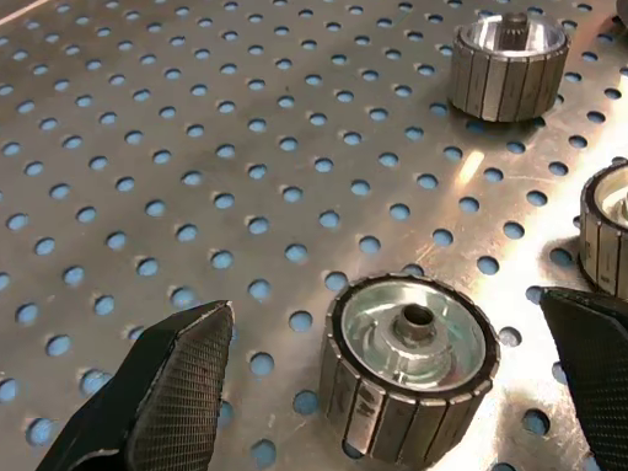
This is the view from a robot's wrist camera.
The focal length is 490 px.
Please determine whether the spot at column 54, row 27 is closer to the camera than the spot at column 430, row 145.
No.
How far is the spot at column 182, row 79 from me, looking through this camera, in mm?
203 millimeters.
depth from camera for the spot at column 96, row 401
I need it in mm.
69 millimeters.
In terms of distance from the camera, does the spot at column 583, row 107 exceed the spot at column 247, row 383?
Yes.
